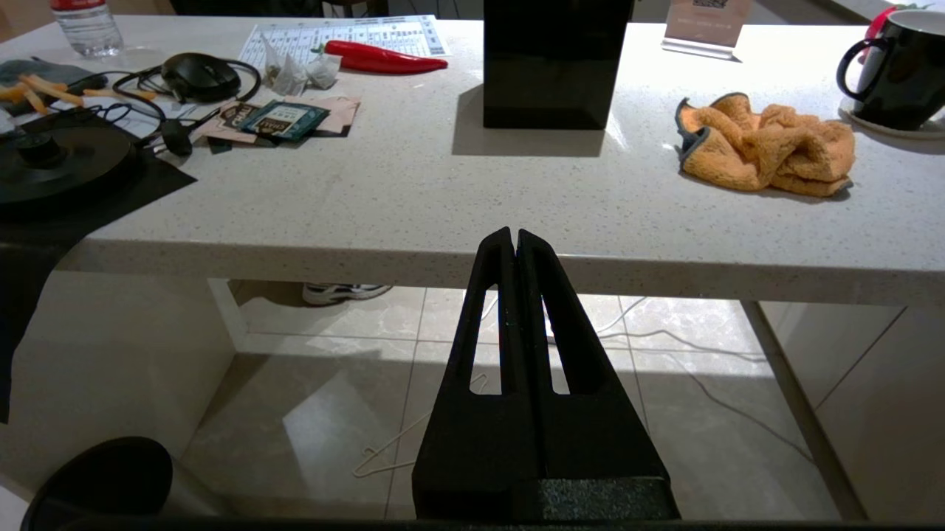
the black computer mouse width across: 9.7 cm.
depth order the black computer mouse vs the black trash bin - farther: The black trash bin.
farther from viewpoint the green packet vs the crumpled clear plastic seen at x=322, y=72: The crumpled clear plastic.
